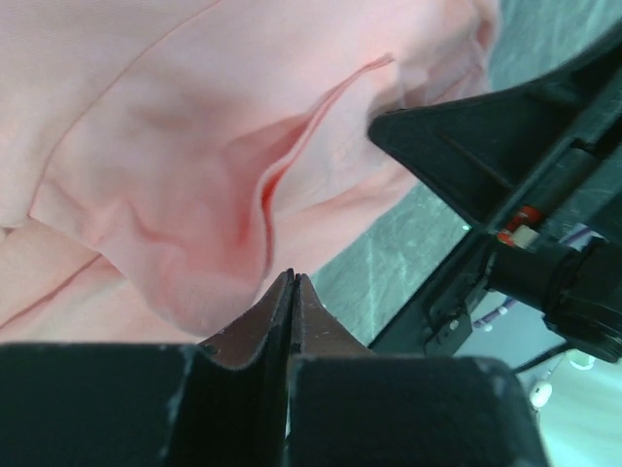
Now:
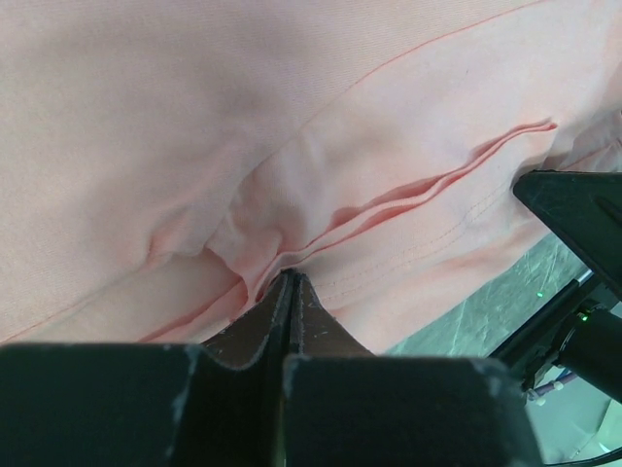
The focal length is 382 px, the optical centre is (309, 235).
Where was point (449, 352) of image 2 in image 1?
[369, 293]
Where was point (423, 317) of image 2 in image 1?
[316, 259]
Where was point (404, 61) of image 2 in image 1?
[214, 14]
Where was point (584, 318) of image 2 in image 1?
[503, 242]
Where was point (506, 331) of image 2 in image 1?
[428, 264]
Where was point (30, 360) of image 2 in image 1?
on the gripper
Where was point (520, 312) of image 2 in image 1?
[438, 245]
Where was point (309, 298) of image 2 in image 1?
on the gripper
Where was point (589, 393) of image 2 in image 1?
[539, 313]
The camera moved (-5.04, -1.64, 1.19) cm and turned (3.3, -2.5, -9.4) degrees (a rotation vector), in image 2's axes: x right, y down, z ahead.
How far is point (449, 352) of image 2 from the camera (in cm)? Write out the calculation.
Match in image 1: (369, 293)
Lens distortion: small
Without the rotation = (369, 293) rotated by (-3.3, 2.5, 9.4) degrees = (375, 327)
Parallax in x = 375 - 449 = -74 px
Pixels from centre = 375 - 309 = 66 px
Depth = (focal length * move right - pixels from centre * move ahead) / parallax = (382 * (-5.04) - 66 * 1.19) / (-74) = (-1925.28 - 78.54) / (-74) = -2003.82 / (-74) = 27.1 cm
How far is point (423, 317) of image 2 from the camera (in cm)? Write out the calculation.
Match in image 1: (316, 259)
Lens distortion: small
Without the rotation = (316, 259) rotated by (-3.3, 2.5, 9.4) degrees = (327, 283)
Parallax in x = 327 - 423 = -96 px
Pixels from centre = 327 - 309 = 18 px
Depth = (focal length * move right - pixels from centre * move ahead) / parallax = (382 * (-5.04) - 18 * 1.19) / (-96) = (-1925.28 - 21.42) / (-96) = -1946.7 / (-96) = 20.3 cm
